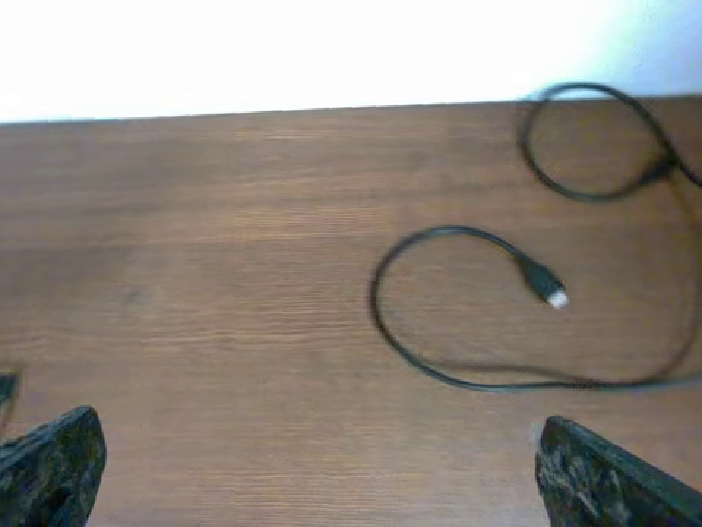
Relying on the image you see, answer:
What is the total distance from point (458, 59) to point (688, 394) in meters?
0.348

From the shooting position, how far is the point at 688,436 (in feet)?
1.261

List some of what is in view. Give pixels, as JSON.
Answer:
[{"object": "cables", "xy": [536, 281]}]

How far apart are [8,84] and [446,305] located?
468 mm

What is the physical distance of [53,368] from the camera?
39.2cm

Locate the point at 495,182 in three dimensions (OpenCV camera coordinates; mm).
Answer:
(139, -79, 469)

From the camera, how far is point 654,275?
43.6 cm

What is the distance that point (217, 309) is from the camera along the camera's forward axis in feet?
1.360

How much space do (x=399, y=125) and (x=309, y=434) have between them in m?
0.312

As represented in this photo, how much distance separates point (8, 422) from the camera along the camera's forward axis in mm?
374

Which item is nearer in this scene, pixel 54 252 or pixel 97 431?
pixel 97 431

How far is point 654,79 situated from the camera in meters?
0.491

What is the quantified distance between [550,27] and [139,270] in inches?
16.77

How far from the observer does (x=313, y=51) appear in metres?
0.430

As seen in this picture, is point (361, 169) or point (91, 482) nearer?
point (91, 482)

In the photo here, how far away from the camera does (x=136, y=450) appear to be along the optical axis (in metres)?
0.369

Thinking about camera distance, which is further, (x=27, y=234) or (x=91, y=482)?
(x=27, y=234)

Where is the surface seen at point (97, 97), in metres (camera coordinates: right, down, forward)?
(-0.258, -0.169, 0.466)
